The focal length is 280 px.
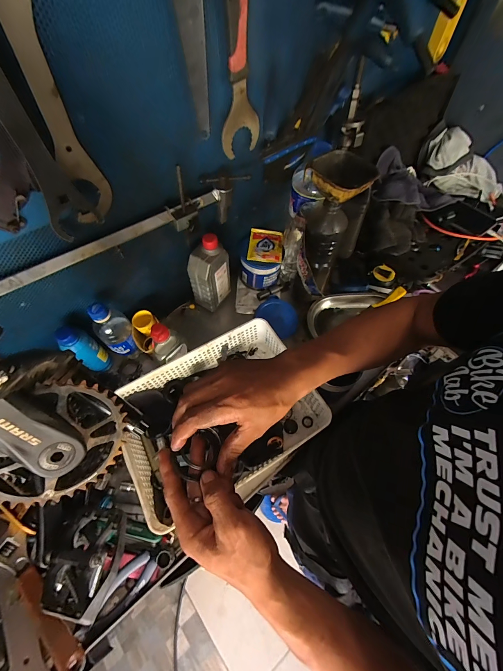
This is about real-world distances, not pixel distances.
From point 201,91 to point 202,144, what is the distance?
7.3 cm

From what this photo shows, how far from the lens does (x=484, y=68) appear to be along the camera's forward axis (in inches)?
25.39

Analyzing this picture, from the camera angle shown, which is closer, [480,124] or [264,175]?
[264,175]

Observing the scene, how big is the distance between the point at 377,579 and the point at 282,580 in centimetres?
9.8

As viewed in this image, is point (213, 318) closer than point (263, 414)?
No

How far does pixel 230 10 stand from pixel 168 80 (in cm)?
10.6

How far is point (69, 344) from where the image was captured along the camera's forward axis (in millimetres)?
478

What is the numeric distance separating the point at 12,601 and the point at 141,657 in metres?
0.987

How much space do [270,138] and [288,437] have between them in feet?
1.632

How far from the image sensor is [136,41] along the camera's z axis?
331 millimetres

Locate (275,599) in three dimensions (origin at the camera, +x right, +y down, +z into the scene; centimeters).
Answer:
(2.3, 24.5, 25.7)

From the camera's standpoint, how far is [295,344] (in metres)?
0.633

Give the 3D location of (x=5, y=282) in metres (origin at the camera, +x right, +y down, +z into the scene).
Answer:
(-0.333, -0.073, 0.377)

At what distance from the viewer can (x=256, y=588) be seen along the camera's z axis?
0.257 metres

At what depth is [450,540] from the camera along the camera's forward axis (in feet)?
0.627

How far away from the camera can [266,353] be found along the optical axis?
2.012ft

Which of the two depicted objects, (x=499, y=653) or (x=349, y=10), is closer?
(x=499, y=653)

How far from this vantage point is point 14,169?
0.308 meters

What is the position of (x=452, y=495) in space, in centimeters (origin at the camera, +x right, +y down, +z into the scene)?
(14.7, 11.8, 20.4)

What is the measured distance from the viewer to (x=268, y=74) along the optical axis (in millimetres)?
452

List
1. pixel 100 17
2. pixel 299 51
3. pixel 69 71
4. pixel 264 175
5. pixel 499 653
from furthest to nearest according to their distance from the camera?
pixel 264 175, pixel 299 51, pixel 69 71, pixel 100 17, pixel 499 653

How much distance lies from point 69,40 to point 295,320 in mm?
558

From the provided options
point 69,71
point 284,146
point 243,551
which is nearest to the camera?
point 243,551
